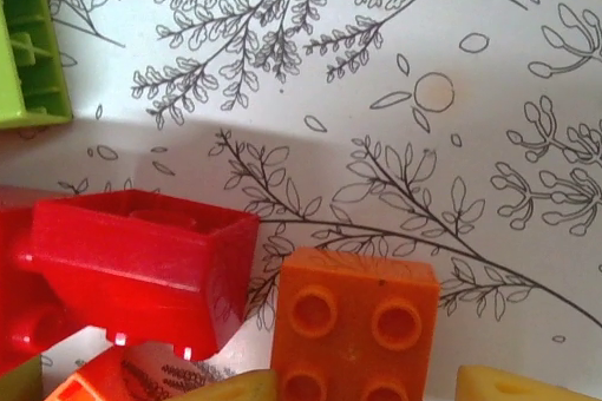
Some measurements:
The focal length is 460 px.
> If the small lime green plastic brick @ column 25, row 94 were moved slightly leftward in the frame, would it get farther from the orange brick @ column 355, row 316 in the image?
yes
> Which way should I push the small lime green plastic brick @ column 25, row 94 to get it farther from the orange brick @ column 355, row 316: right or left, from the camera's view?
left
